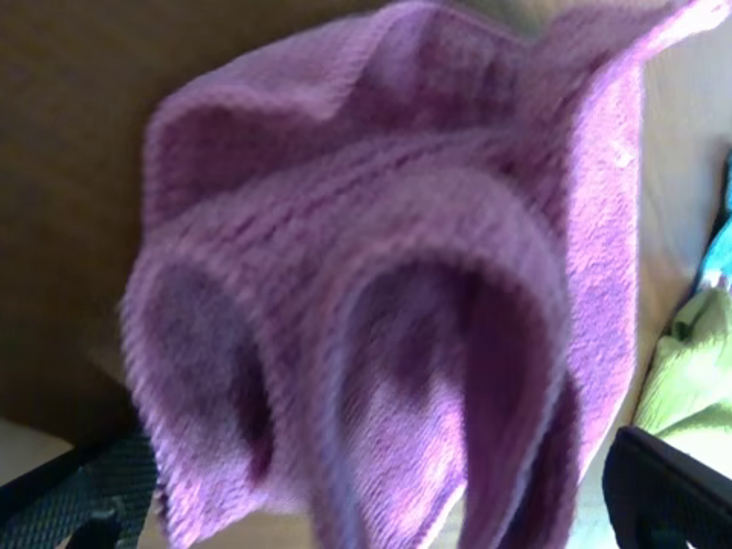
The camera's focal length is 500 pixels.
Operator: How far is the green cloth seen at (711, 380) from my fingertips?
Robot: Roughly 44.0 centimeters.
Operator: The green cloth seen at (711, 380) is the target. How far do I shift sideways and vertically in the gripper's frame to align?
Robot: Right 29.0 centimeters, then down 19.4 centimeters.
